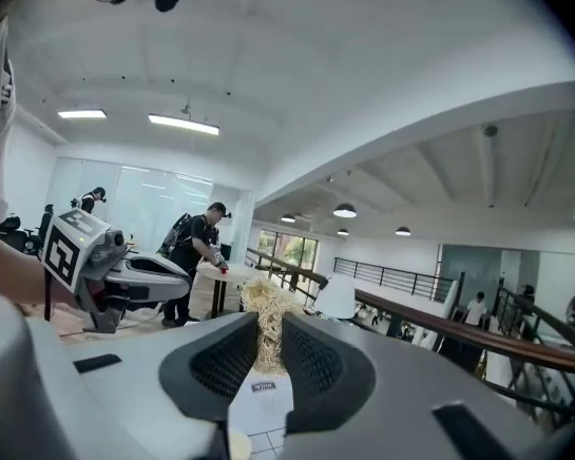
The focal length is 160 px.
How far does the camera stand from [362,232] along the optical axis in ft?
20.84

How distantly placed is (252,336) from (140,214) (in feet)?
12.82

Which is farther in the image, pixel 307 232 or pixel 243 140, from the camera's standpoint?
pixel 307 232

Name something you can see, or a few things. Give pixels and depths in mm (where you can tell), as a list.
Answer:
- scrubber [268,308]: 107 mm
- cup [238,448]

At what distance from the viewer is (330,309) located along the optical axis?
0.70m

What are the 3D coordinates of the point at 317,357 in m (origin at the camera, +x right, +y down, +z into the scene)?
(0.016, 0.063, 0.066)

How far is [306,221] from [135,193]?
549.9 cm

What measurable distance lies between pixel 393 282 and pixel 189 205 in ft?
22.17

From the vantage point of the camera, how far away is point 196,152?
293.1 centimetres

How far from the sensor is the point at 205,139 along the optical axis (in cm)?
296.1

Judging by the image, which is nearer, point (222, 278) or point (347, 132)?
point (347, 132)

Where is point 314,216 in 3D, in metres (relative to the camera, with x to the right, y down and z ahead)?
(1.089, -0.526, 6.279)

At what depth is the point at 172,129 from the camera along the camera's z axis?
2.59 metres

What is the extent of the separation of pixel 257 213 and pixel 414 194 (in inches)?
206.24

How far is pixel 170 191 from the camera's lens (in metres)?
2.81

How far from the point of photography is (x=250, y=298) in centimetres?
11.3

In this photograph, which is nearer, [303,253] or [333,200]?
[333,200]

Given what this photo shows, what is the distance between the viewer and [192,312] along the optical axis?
194.4 centimetres
